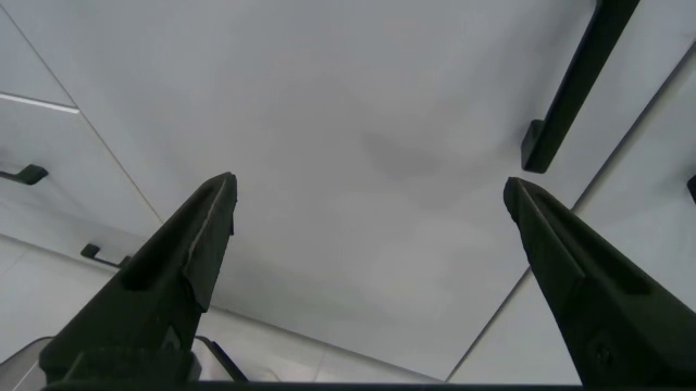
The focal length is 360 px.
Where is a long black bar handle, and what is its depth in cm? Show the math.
Position in the image: (575, 80)
Opposite edges: (564, 76), (590, 90)
Apparent size = √((590 − 564)² + (90 − 76)²) = 30 px
Real size ≈ 1.2 cm
Distance = focal length × real size / apparent size = 360 × 1.2 / 30 = 14.4 cm
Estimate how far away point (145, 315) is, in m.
0.070
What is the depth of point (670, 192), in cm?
18.9
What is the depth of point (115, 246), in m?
0.589
